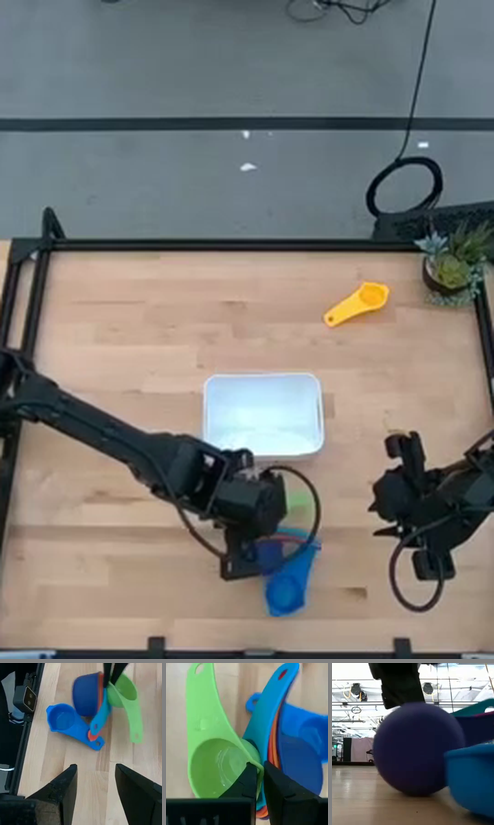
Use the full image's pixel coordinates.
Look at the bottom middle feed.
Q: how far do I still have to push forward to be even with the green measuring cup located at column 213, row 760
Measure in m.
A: 0.014 metres
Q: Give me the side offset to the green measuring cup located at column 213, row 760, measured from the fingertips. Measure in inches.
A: left 1.5 inches
